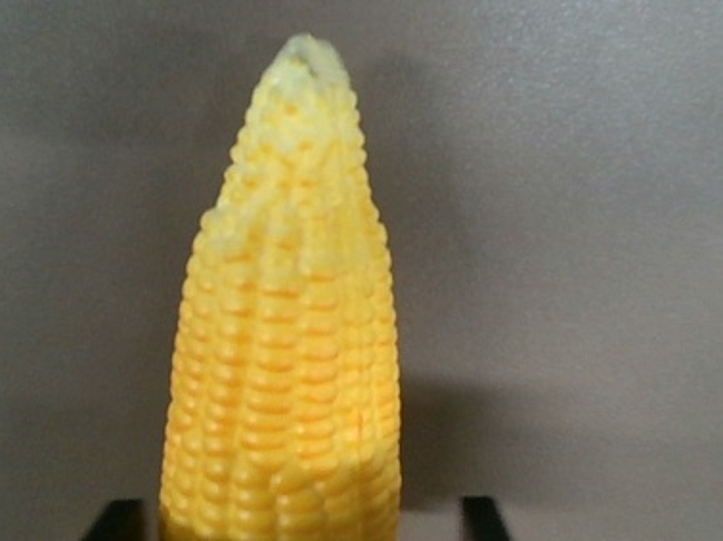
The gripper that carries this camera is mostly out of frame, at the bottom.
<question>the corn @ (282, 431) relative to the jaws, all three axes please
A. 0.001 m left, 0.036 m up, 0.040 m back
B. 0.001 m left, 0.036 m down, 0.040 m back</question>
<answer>A</answer>
